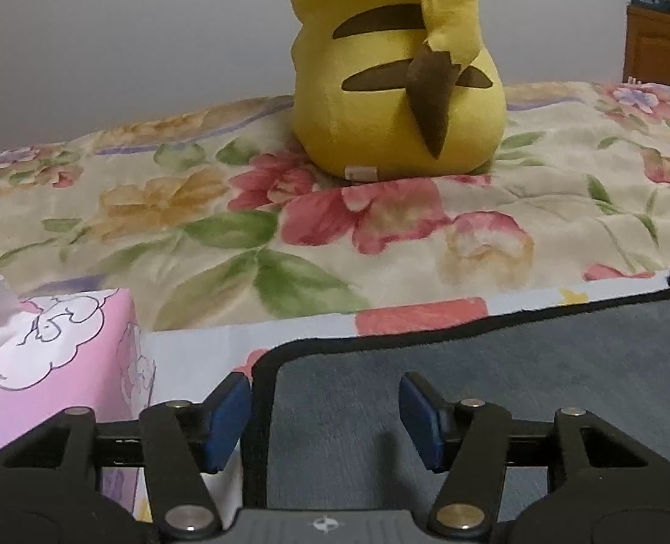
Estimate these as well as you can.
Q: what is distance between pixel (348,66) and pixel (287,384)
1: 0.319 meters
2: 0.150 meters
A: 1
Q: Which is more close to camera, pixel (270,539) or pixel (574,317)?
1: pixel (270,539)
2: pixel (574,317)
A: 1
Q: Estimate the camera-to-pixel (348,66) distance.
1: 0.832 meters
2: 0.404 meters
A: 2
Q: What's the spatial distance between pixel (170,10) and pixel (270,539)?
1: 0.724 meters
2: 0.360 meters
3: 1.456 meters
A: 3
